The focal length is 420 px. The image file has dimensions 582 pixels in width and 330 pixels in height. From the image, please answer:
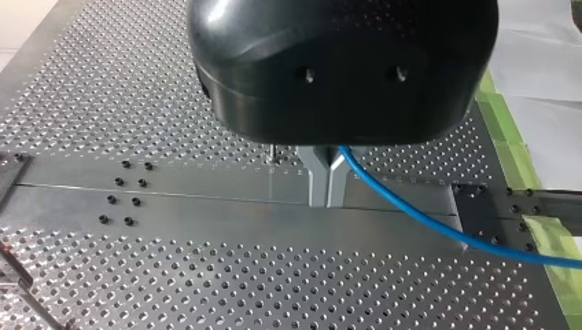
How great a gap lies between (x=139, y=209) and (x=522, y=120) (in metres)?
0.604

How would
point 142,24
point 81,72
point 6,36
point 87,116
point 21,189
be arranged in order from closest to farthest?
point 21,189 < point 87,116 < point 81,72 < point 142,24 < point 6,36

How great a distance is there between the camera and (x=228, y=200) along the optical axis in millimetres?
544

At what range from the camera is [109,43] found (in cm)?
74.6

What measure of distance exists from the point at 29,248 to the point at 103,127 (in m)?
0.205

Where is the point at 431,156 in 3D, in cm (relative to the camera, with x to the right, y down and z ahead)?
(20.1, -3.3, 61.7)

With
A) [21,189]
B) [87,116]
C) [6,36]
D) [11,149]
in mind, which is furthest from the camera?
[6,36]

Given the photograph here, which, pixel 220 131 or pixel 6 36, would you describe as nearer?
pixel 220 131

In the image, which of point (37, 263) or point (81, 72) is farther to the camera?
point (81, 72)

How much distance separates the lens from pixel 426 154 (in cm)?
62.0

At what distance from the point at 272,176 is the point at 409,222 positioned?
192 mm

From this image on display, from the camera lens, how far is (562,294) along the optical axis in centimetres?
48.3

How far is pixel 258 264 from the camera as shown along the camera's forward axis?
48.6cm

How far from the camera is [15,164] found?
0.552 meters

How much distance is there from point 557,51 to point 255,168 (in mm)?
677

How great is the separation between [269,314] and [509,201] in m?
0.360

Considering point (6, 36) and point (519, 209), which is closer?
point (519, 209)

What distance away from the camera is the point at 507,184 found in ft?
1.936

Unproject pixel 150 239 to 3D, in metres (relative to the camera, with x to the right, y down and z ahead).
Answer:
(-0.173, 0.074, 0.498)

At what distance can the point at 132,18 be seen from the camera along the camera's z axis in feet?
2.631

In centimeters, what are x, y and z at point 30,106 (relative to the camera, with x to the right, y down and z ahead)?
(-39.8, -10.7, 62.9)

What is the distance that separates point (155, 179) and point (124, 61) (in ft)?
0.913

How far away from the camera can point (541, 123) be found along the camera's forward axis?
26.94 inches
